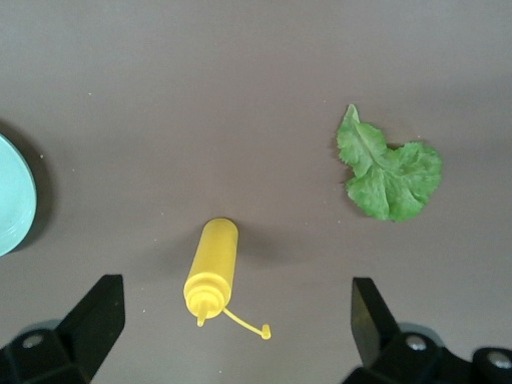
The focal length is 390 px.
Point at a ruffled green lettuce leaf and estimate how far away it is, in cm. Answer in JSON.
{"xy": [391, 175], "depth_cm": 48.8}
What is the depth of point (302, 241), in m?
0.526
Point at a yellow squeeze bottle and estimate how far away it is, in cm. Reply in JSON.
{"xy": [211, 269], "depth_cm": 39.6}
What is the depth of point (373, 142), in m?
0.471
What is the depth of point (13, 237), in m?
0.495
